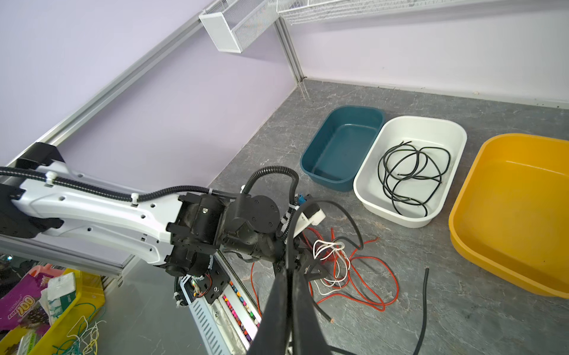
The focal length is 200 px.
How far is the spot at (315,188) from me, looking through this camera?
about 56.1 centimetres
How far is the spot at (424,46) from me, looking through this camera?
about 54.1 centimetres
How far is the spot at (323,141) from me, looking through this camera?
about 61.0 centimetres
